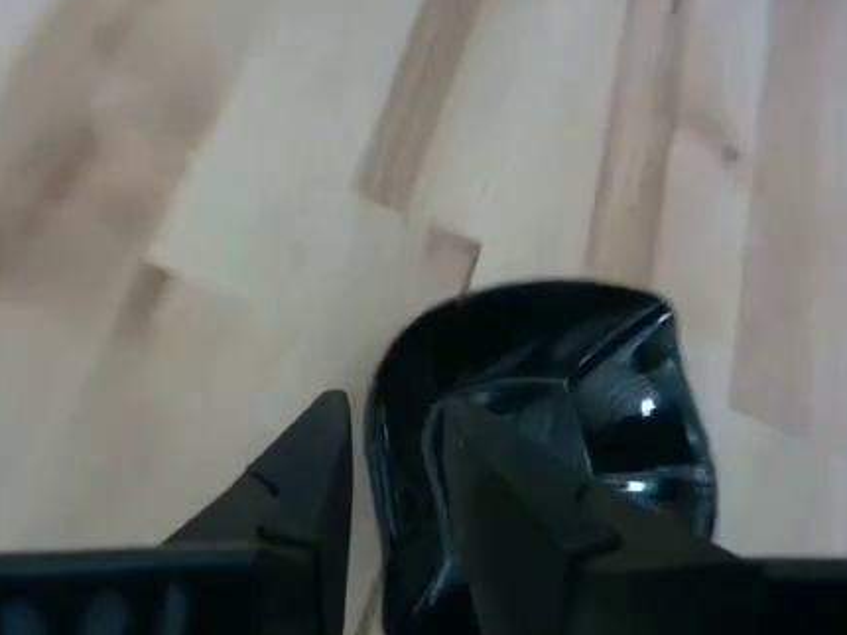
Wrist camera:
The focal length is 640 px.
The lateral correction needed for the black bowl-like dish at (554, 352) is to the right.
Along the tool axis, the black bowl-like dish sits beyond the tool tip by four centimetres.
